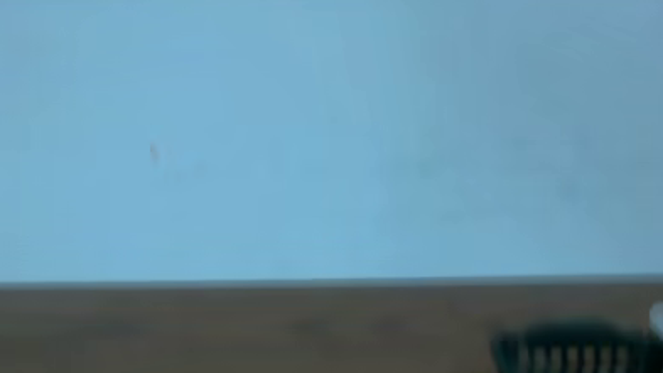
### Distance from the spot at pixel x=523, y=358 to the spot at pixel x=554, y=130, in centimetres?
29.9 cm

### Looking at this photo, would you say the spot at pixel x=154, y=2 is nearer to the camera than the spot at pixel x=635, y=269? Answer yes or no.
yes

### Checking: how far is the spot at pixel x=211, y=270 from my camera right now, in centimetres?
66.2 cm

### Find the distance between the spot at pixel x=500, y=314 and the camera. Use centimetres.
58.9 cm

### Please verify whether the lens is less than 100 cm from the spot at pixel x=554, y=130. Answer yes or no.
yes

### Nearer to camera: the spot at pixel x=523, y=358, or the spot at pixel x=576, y=83?
the spot at pixel x=523, y=358

### Please determine how far apart the spot at pixel x=154, y=2 and the spot at pixel x=500, y=314 are. Use centimetres.
49.0 cm

